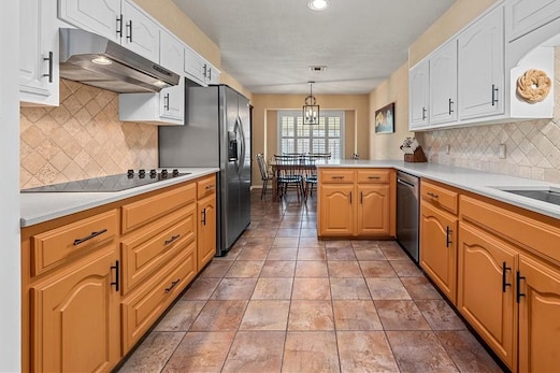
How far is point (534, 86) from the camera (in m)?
1.751
